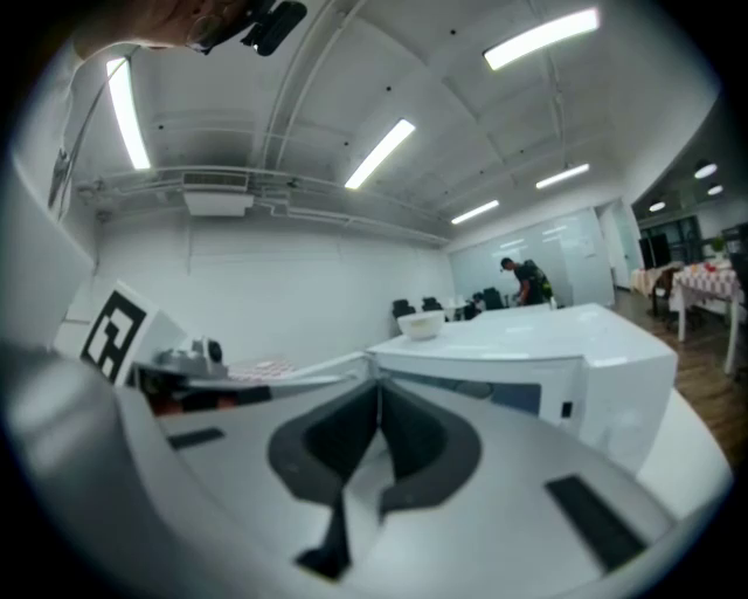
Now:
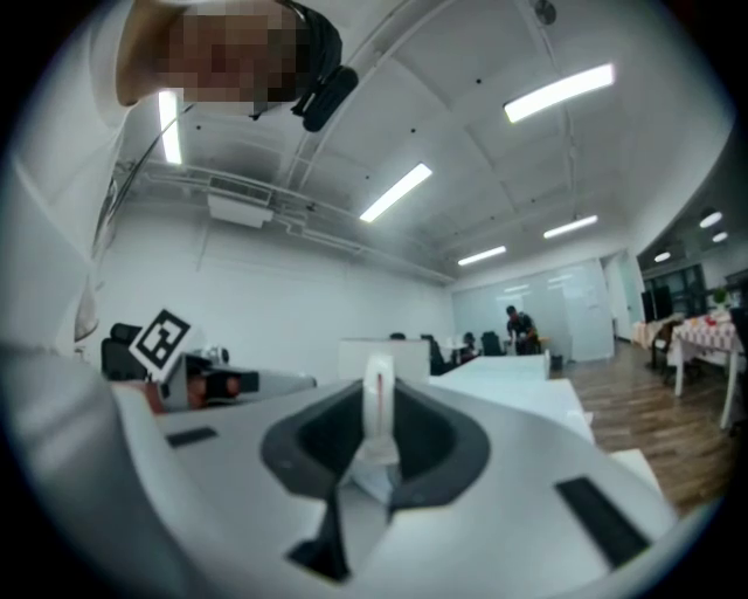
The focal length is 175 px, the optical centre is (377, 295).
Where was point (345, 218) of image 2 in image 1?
[329, 189]
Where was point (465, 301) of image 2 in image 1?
[463, 260]
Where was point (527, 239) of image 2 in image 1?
[519, 191]
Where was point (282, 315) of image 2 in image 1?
[282, 299]
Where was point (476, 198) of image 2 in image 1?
[463, 153]
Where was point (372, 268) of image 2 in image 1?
[364, 238]
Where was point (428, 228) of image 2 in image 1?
[416, 190]
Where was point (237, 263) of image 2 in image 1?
[227, 256]
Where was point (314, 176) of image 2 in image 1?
[291, 150]
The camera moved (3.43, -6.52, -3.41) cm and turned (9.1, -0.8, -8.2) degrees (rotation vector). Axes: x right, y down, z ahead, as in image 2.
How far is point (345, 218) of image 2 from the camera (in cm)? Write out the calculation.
In image 1: (329, 189)
Lens distortion: too large to triangulate
Depth by eye ≈ 345.1 cm
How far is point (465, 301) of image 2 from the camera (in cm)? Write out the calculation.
In image 1: (463, 260)
Lens distortion: small
With the camera's turn undone = (463, 260) rotated by (-9.1, 0.8, 8.2) degrees = (467, 301)
Disparity in x = 467 − 465 = 2 px, too small to triangulate
Depth by eye ≈ 520.8 cm
